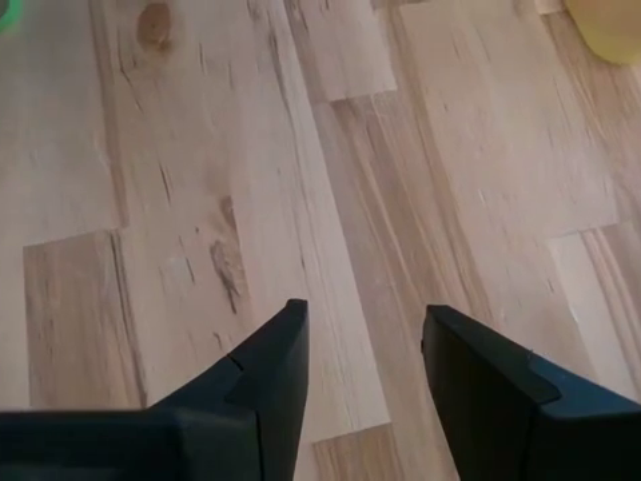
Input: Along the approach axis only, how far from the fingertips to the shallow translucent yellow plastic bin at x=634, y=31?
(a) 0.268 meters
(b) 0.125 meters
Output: b
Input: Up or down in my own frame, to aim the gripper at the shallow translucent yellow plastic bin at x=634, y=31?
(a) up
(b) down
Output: a
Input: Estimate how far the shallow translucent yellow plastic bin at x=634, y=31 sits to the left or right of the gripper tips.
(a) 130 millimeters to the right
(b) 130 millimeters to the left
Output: a
